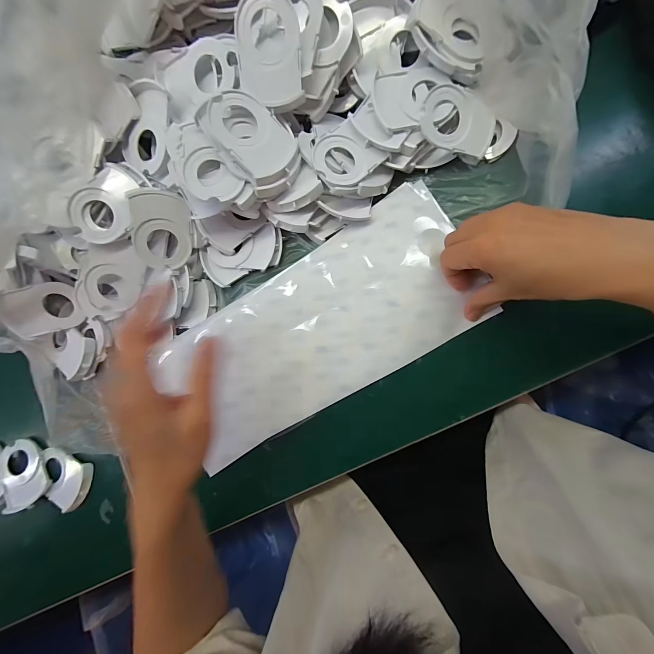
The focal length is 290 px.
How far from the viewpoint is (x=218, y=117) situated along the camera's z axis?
24.5 cm

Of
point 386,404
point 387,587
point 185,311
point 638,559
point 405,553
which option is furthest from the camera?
point 386,404

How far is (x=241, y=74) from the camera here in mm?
254

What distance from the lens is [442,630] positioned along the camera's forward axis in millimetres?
200

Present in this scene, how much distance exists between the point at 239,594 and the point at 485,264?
1.01 metres

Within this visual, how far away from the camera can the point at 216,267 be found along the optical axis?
32.8 cm

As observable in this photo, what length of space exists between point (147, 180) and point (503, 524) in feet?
1.51

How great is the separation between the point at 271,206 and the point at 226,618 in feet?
1.32

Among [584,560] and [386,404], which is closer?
[584,560]

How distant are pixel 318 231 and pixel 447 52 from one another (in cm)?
19.4

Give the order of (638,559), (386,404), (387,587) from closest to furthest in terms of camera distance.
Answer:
(638,559), (387,587), (386,404)

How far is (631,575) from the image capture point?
0.550 feet

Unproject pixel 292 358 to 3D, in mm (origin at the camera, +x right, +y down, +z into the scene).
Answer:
(-36, 33, 299)

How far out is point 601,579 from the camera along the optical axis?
0.18m

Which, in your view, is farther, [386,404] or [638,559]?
[386,404]

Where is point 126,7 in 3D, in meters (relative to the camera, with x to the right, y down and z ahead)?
(-0.186, -0.297, 0.267)

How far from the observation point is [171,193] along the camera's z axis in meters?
0.29

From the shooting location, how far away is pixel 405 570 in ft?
0.83

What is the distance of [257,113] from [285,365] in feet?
0.78

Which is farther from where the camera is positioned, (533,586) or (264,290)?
(264,290)

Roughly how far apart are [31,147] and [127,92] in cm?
10.5

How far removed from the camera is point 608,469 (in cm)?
23.5

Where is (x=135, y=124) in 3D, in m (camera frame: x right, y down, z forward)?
(-0.190, -0.200, 0.284)
